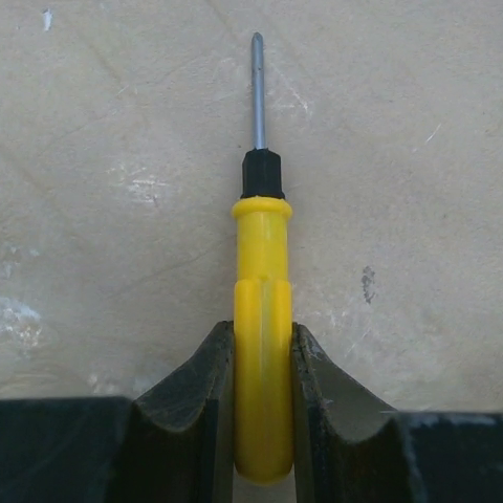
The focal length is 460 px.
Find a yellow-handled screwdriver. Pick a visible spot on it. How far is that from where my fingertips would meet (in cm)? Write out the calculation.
Where the fingertips would meet: pixel (265, 338), depth ≈ 14.8 cm
Yellow-handled screwdriver: pixel (261, 212), depth ≈ 14.0 cm
Forward = object depth - fingertip depth = 14.0 - 14.8 = -0.8 cm
Right of the fingertips ≈ -0.1 cm
Down from the fingertips ≈ -4.0 cm
Total distance = √(forward² + right² + down²) = √((-0.8)² + (-0.1)² + (-4.0)²) = 4.1 cm
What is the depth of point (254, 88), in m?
0.162
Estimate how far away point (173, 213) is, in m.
0.156
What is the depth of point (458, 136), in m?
0.165
